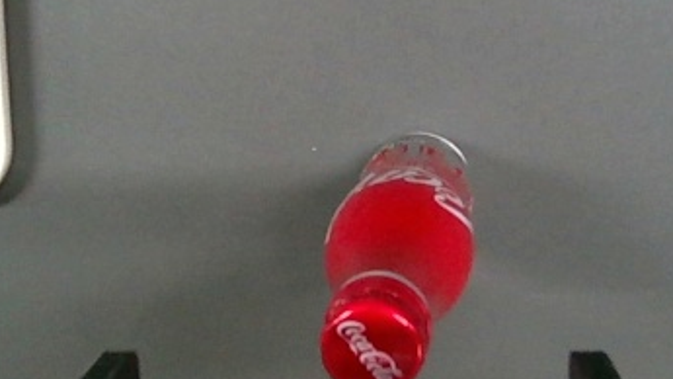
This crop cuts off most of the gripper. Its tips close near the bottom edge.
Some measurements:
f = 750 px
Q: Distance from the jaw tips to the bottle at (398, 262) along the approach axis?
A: 6.2 centimeters
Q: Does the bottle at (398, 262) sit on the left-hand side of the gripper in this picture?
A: no
